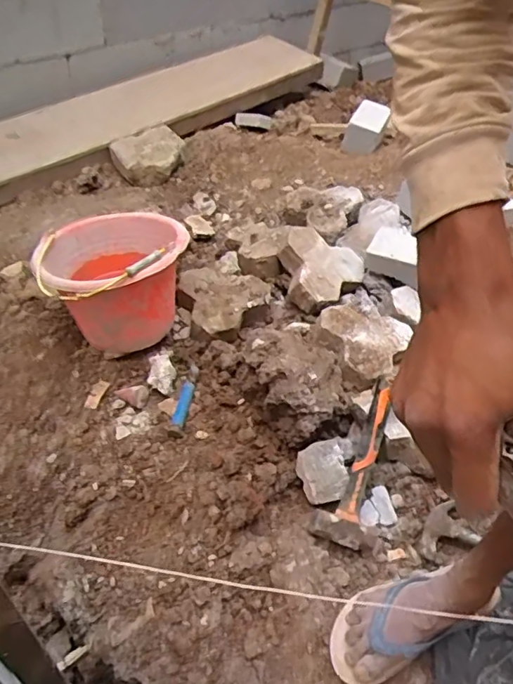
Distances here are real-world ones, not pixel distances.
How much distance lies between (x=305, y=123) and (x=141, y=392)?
133.0 cm

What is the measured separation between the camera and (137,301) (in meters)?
1.14

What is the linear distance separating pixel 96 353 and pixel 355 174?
2.961ft

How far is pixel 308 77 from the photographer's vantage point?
2.04m

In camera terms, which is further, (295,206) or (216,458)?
(295,206)

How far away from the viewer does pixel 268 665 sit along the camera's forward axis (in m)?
0.77

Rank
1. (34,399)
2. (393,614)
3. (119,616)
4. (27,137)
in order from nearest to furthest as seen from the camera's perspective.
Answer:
(393,614)
(119,616)
(34,399)
(27,137)

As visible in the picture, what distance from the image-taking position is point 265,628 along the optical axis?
785 millimetres

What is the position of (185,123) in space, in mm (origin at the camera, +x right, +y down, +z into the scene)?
(-229, -703, 1753)

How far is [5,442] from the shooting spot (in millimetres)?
1014

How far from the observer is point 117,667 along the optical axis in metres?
0.81

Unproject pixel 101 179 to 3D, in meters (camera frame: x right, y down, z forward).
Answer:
(-0.458, -0.481, 1.614)

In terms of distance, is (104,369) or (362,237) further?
(362,237)

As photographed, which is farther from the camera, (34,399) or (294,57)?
(294,57)

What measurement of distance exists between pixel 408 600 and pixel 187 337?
0.64 metres

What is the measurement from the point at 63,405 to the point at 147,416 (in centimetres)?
17.8

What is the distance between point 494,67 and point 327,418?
66.5cm

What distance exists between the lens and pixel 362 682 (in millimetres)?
743

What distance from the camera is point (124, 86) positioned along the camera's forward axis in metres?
1.80

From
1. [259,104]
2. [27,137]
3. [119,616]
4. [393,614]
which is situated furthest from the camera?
[259,104]

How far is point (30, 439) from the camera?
101.8cm

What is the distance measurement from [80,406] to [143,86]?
4.326 ft

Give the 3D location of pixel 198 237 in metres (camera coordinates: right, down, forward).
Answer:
(-0.146, -0.265, 1.378)
